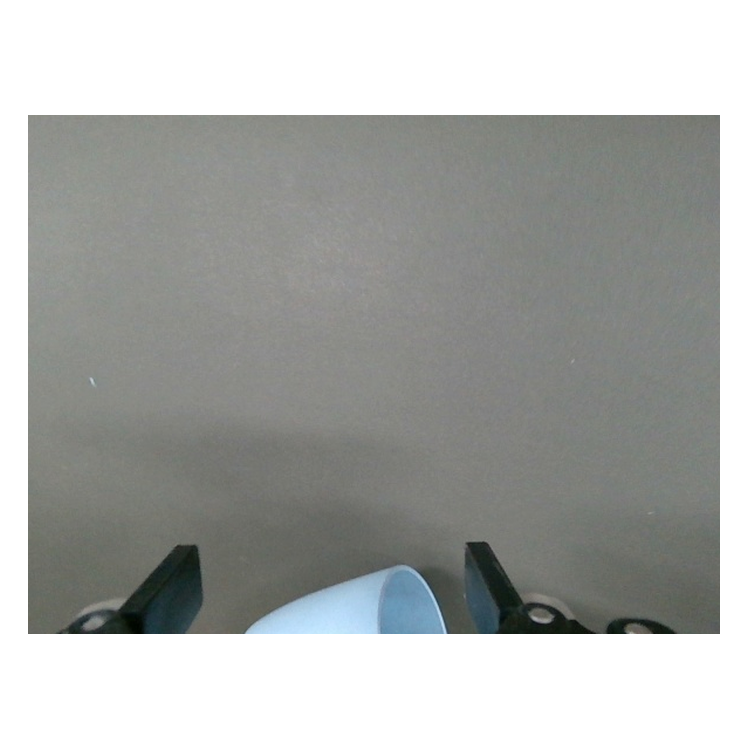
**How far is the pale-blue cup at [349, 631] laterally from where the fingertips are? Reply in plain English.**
0.4 cm to the right, more or less.

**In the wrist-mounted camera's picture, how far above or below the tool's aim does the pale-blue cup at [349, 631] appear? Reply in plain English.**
Should be 5.1 cm down.

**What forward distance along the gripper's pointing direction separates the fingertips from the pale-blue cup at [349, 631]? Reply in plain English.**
About 4.6 cm along the axis.

